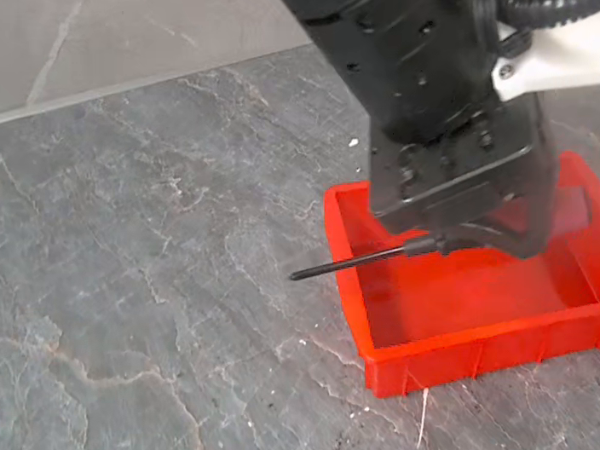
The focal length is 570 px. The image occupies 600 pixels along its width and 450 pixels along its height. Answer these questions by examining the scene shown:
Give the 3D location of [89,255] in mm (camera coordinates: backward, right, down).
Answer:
(-463, -140, 20)

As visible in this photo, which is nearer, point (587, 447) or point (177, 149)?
point (587, 447)

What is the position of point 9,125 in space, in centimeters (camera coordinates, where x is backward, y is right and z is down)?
(-56.2, -22.8, -7.8)

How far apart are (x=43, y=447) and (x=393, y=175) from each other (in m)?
0.277

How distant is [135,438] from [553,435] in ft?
0.813

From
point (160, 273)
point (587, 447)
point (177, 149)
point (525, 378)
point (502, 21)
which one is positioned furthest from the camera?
point (177, 149)

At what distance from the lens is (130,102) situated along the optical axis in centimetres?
57.1

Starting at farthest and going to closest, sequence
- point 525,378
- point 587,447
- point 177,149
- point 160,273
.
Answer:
point 177,149 → point 160,273 → point 525,378 → point 587,447

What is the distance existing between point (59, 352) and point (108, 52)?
1.068ft

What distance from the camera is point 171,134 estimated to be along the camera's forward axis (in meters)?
0.540

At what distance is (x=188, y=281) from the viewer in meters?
0.438

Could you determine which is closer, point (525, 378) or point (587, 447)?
point (587, 447)

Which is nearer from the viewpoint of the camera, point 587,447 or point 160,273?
point 587,447

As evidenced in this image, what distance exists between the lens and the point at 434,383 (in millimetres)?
356

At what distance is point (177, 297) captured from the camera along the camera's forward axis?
43.1 cm

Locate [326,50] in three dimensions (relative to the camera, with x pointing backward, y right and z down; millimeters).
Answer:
(-185, 10, -51)

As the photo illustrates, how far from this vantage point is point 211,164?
512mm

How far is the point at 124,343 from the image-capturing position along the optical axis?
0.413 metres

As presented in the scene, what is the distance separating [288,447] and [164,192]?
0.746 feet

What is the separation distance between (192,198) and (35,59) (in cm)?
24.0

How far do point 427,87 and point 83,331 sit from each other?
1.018ft

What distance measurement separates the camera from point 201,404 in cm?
37.8

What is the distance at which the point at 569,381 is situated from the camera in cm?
34.7
